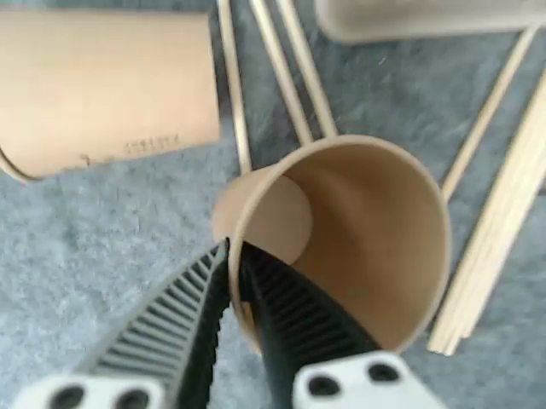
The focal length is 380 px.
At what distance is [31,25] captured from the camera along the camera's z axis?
0.144 metres

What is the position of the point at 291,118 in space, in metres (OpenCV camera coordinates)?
(0.011, -0.048, 0.214)

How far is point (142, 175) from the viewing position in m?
0.217

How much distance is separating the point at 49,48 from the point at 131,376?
0.128 metres

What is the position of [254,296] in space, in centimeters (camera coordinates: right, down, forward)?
(-0.5, 2.5, 10.7)

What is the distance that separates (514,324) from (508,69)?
0.483ft

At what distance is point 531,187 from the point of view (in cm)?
21.6

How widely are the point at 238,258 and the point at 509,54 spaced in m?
0.192

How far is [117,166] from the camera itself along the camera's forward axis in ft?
0.710

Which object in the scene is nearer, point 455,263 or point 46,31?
point 46,31

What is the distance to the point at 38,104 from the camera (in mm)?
145

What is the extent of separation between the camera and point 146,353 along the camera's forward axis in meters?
0.083

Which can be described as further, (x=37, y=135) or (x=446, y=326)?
(x=446, y=326)

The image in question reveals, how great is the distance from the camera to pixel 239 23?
0.207 meters

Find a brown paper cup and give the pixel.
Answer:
(367, 230)

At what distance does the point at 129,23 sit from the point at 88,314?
6.47 inches

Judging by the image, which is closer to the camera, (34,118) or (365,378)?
(365,378)

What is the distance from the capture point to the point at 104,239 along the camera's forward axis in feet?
0.729
